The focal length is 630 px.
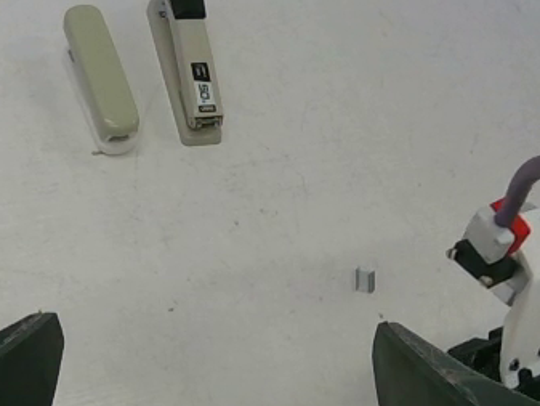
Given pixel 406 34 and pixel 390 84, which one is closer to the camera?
pixel 390 84

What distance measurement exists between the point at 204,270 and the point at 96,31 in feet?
0.619

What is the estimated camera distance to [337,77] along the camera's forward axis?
569mm

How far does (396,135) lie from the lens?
0.554m

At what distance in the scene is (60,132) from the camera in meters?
0.461

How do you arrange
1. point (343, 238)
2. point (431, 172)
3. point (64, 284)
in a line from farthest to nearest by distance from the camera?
point (431, 172)
point (343, 238)
point (64, 284)

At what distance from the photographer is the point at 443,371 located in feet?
0.349

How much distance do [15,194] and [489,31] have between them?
1.608 ft

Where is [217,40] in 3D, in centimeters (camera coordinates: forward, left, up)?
(55.1, 4.6, 13.7)

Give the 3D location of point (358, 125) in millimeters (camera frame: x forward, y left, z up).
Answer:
(547, -74, 64)

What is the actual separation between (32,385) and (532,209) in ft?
0.800

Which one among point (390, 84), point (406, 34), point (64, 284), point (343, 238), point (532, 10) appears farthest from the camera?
point (532, 10)

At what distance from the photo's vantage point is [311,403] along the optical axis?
1.346 feet

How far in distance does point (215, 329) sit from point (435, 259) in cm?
18.9

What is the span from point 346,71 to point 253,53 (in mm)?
85

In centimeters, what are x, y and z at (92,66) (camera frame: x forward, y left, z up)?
(44.6, 12.5, 9.5)

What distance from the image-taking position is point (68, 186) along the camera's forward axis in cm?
44.1

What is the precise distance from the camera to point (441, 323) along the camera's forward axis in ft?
1.544

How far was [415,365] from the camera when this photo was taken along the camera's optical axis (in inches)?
4.45

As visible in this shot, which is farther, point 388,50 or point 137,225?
point 388,50

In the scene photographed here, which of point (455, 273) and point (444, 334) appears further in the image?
point (455, 273)

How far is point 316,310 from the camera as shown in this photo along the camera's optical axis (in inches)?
17.59

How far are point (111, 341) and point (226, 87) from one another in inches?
9.27
